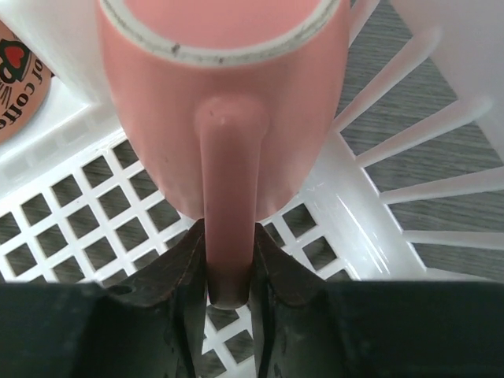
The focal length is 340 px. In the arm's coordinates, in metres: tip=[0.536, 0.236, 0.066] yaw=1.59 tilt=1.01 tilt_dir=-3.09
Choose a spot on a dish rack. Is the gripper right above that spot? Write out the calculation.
Dish rack: pixel (491, 42)
Where the gripper would land: (227, 228)
Gap right in the picture ≈ 0.063 m
Gap up in the picture ≈ 0.039 m
Picture right, in the arm's axes = (cos(yaw), sin(yaw)) = (cos(1.59), sin(1.59)) = (-0.019, 1.000)
Picture up, in the arm's axes = (-sin(yaw), cos(yaw)) = (-1.000, -0.019)
Move = gap right × picture right + gap up × picture up = 0.063 × (-0.019, 1.000) + 0.039 × (-1.000, -0.019) = (-0.040, 0.062) m
Target = tip + move = (0.536, 0.236) + (-0.040, 0.062) = (0.496, 0.298) m
Distance to move = √((-0.040)² + 0.062²) = 0.074 m
Lined up (within 0.02 m)? 0.074 ≥ 0.02, so no
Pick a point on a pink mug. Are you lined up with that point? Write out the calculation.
Pink mug: pixel (224, 67)
Where the gripper would land: (227, 228)
Gap right in the picture ≈ 0.005 m
Gap up in the picture ≈ 0.034 m
Picture right, in the arm's axes = (cos(yaw), sin(yaw)) = (cos(1.59), sin(1.59)) = (-0.019, 1.000)
Picture up, in the arm's axes = (-sin(yaw), cos(yaw)) = (-1.000, -0.019)
Move = gap right × picture right + gap up × picture up = 0.005 × (-0.019, 1.000) + 0.034 × (-1.000, -0.019) = (-0.034, 0.004) m
Target = tip + move = (0.536, 0.236) + (-0.034, 0.004) = (0.502, 0.240) m
Distance to move = √((-0.034)² + 0.004²) = 0.034 m
Lined up (within 0.02 m)? 0.034 ≥ 0.02, so no
